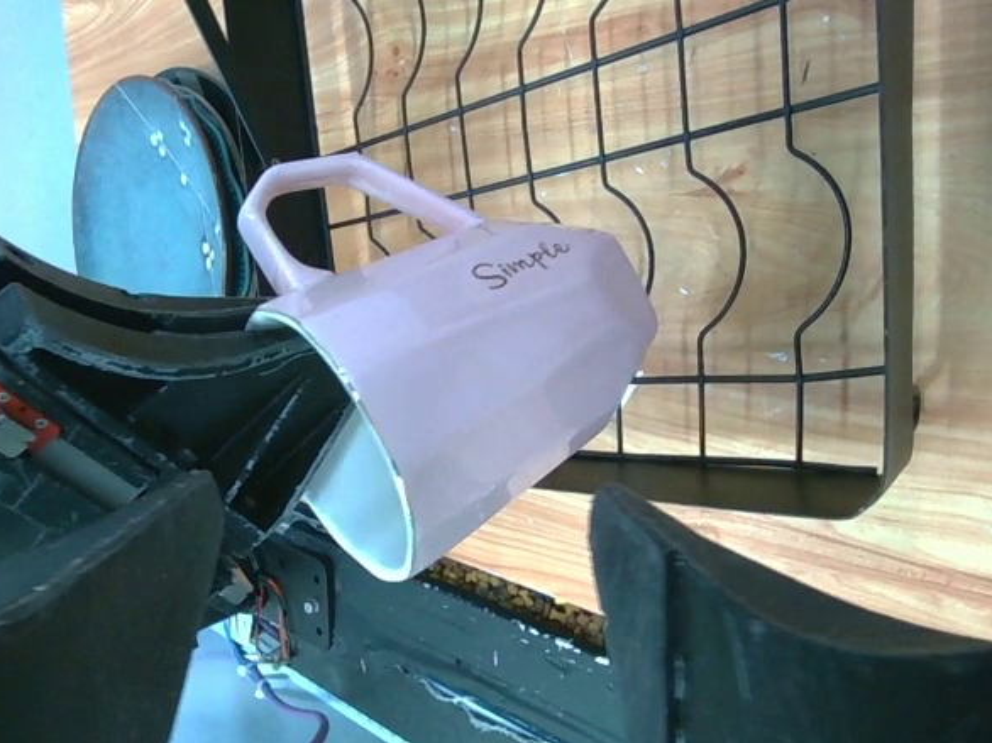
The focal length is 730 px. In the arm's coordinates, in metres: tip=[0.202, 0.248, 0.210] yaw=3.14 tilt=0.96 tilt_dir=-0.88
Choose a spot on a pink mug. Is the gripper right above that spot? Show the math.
Pink mug: at (481, 337)
Where the gripper would land: (745, 375)
Gap right in the picture ≈ -0.016 m
Gap up in the picture ≈ 0.026 m
Picture right, in the arm's axes = (cos(yaw), sin(yaw)) = (cos(3.14), sin(3.14)) = (-1.000, 0.002)
Picture up, in the arm's axes = (-sin(yaw), cos(yaw)) = (-0.002, -1.000)
Move = gap right × picture right + gap up × picture up = -0.016 × (-1.000, 0.002) + 0.026 × (-0.002, -1.000) = (0.016, -0.026) m
Goal = tip + move = (0.202, 0.248) + (0.016, -0.026) = (0.218, 0.222) m
Distance to move = √(0.016² + (-0.026)²) = 0.031 m
Lined up (within 0.02 m)? 0.031 ≥ 0.02, so no
